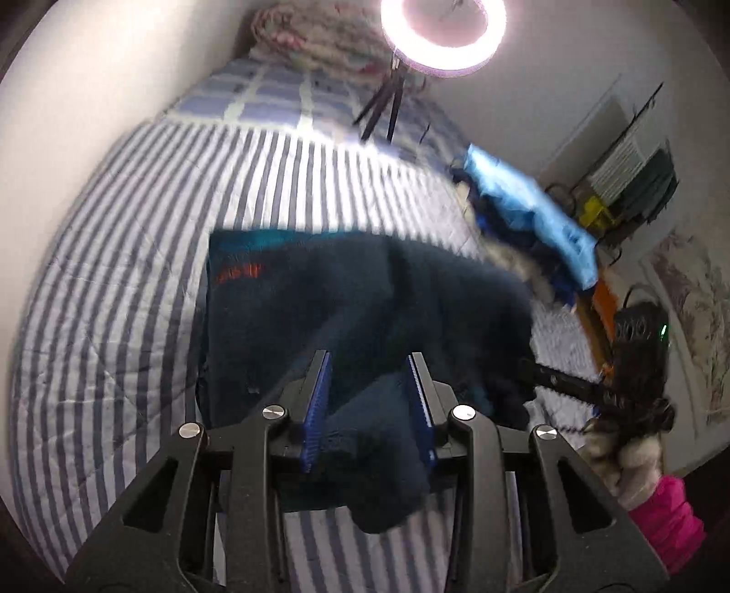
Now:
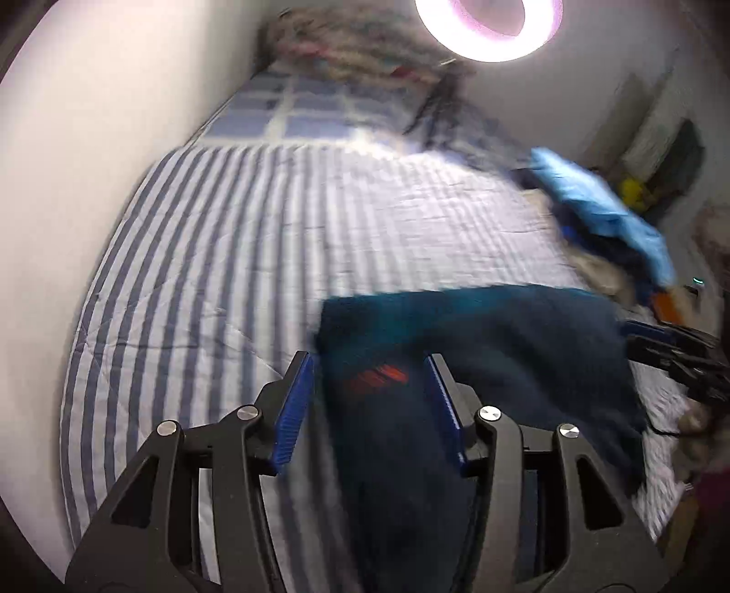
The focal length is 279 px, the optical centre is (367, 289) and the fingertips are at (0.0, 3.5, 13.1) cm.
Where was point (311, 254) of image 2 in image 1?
[228, 210]
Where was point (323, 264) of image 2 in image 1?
[236, 218]
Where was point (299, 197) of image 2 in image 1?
[233, 169]
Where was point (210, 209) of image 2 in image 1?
[162, 171]
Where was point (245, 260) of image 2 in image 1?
[180, 209]
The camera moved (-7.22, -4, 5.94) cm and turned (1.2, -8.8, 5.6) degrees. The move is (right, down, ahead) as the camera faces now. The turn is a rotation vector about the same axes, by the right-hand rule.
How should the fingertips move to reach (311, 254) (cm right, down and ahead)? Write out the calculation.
In image 1: (228, 210)
Lens distortion: too large to triangulate
Depth by eye ≈ 25.7 cm
Right of the camera ≈ -5.3 cm
Down from the camera ≈ -3.3 cm
Offset = (right, down, depth) - fingertips = (-5.3, -3.3, 25.7) - (0.0, 3.5, 13.1) = (-5.3, -6.8, 12.6) cm
Would closing now pinch that exact spot? no
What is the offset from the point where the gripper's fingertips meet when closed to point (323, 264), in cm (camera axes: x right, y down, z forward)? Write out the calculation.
In image 1: (236, 218)
Lens distortion: too large to triangulate
Depth by eye ≈ 25.4 cm
Right of the camera ≈ -4.1 cm
Down from the camera ≈ -2.4 cm
Offset = (right, down, depth) - fingertips = (-4.1, -2.4, 25.4) - (0.0, 3.5, 13.1) = (-4.1, -5.9, 12.3) cm
Would closing now pinch that exact spot? no
